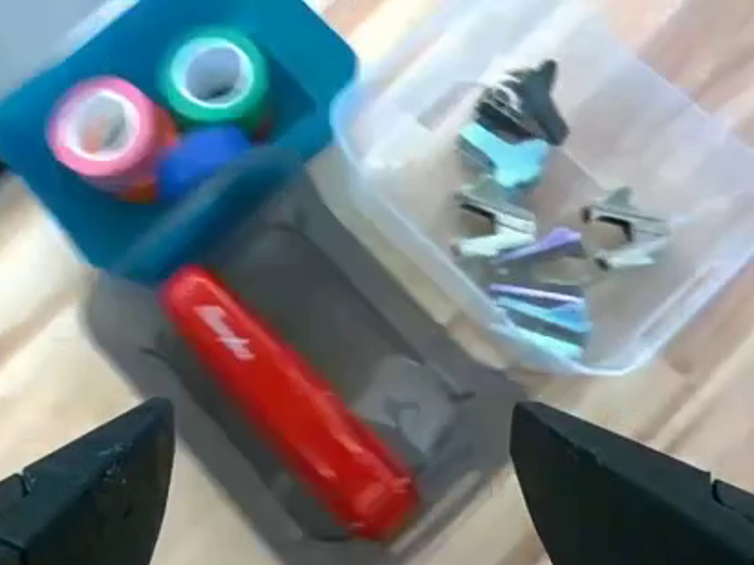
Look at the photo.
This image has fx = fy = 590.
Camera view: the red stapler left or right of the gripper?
left
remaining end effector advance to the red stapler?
16.3 cm
